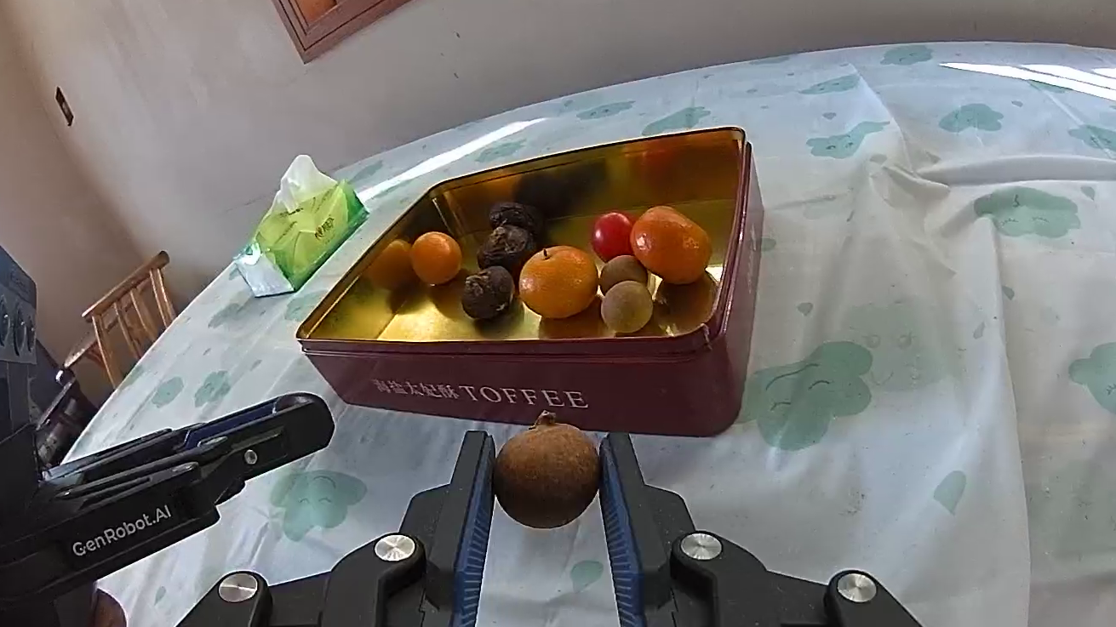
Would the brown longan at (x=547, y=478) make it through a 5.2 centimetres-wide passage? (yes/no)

Yes.

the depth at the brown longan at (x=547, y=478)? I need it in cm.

10.4 centimetres.

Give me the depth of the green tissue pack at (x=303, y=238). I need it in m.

0.481 metres.

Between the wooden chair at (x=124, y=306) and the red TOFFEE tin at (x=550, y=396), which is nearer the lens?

The red TOFFEE tin.

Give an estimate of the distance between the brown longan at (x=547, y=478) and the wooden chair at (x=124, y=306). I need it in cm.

153.2 centimetres.

